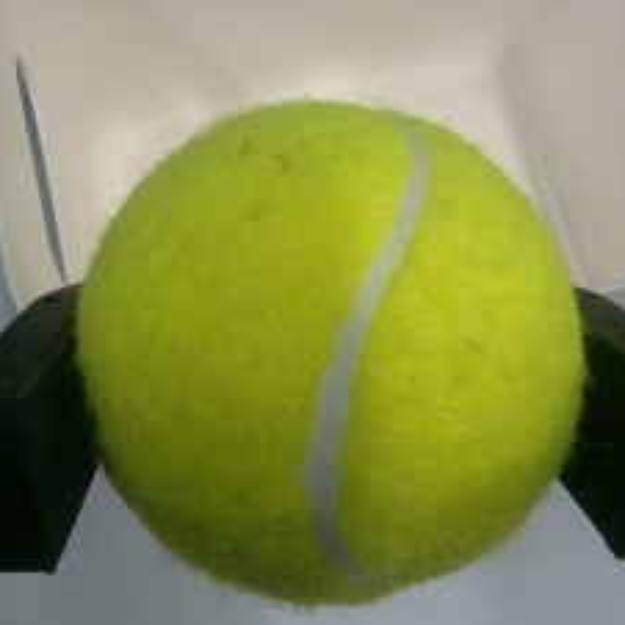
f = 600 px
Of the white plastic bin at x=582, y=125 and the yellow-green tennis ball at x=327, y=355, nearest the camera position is the yellow-green tennis ball.
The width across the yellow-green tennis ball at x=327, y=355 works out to 6.0 centimeters.
